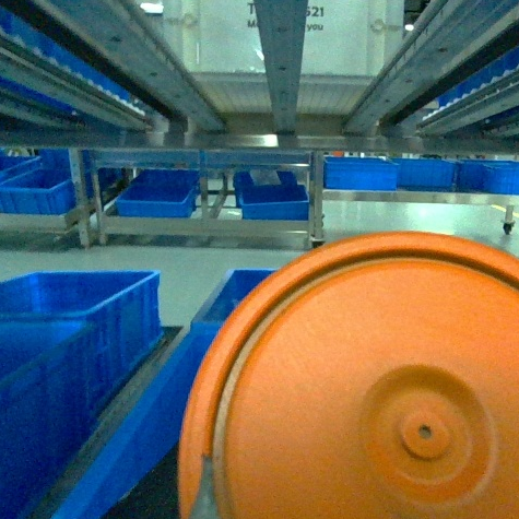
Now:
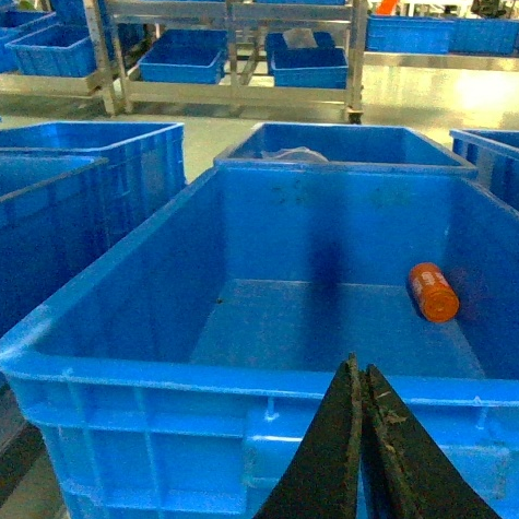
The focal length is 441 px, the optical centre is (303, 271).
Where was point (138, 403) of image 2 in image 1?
out of view
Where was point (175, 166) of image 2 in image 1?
[151, 312]
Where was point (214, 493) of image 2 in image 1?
out of view
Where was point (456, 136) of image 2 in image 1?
hidden
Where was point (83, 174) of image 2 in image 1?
[72, 344]
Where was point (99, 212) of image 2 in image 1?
[82, 375]
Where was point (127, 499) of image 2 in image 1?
out of view
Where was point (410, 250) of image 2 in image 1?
hidden
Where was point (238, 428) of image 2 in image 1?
out of view
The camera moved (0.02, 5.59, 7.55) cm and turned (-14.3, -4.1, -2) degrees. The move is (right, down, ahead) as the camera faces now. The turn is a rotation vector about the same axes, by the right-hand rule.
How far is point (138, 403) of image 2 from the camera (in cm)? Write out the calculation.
Match in image 1: out of view, so can't triangulate
Depth ≈ 17.5 cm
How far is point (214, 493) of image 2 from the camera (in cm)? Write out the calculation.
Match in image 1: out of view, so can't triangulate
Depth ≈ 20.2 cm
